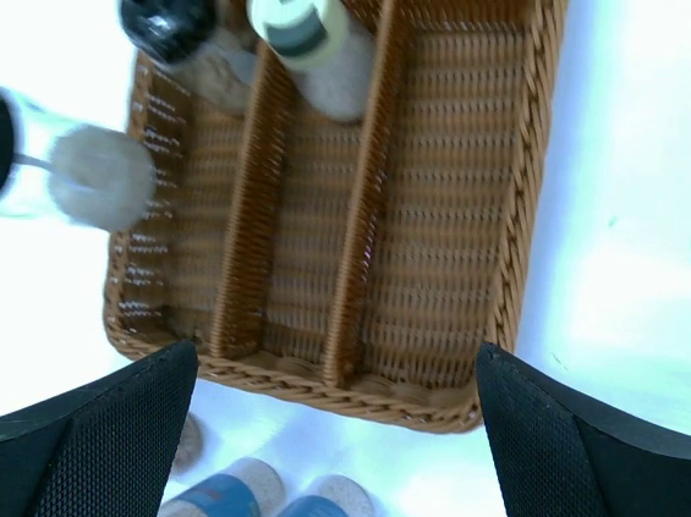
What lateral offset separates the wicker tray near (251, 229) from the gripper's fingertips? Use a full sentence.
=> The lateral move that lines the hand up with the wicker tray near (251, 229) is 6.8 cm to the left.
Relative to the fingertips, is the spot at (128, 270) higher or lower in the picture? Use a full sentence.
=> In the picture, the spot at (128, 270) appears higher than the fingertips.
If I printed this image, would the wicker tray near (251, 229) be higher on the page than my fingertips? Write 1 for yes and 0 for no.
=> 1.
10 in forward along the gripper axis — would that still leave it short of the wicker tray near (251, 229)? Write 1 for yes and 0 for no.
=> 0
